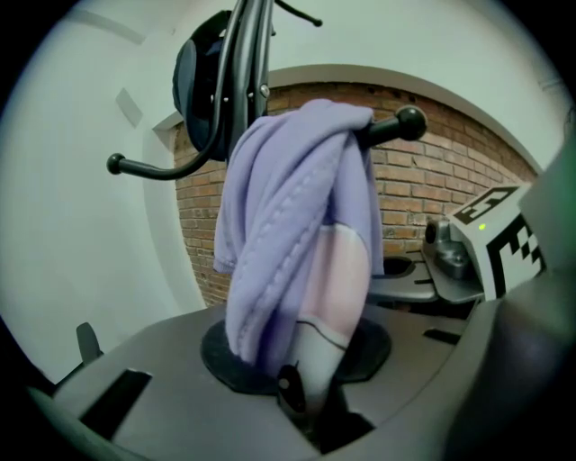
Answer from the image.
Depth comparison of the spot at pixel column 218, row 302 and the spot at pixel column 184, row 129: the farther is the spot at pixel column 218, row 302.
The distance from the camera to the spot at pixel column 211, row 168 is 0.58 metres.
The vector from the spot at pixel column 215, row 212 to the spot at pixel column 218, row 302 has a length of 0.66 metres.
Going straight from the spot at pixel column 184, row 129 to the spot at pixel column 174, row 203 covers 0.44 metres.
The distance from the camera to the spot at pixel column 175, row 160 comes out to 0.62 metres.
The direct distance between the spot at pixel column 396, row 229 and the spot at pixel column 175, row 160 works out to 1.19 metres.
In this image, the depth of the spot at pixel column 174, row 203 is roughly 0.67 metres.
